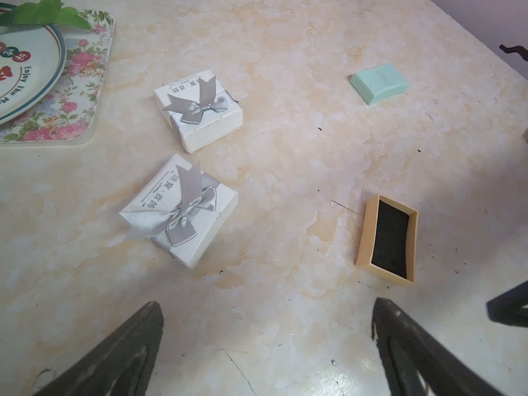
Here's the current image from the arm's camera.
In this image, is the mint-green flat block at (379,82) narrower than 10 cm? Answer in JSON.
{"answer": true}
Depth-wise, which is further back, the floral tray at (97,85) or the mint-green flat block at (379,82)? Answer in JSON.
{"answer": "mint-green flat block"}
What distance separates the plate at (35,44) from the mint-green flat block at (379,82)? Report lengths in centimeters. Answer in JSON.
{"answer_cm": 46.7}
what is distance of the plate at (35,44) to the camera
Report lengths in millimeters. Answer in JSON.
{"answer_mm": 274}
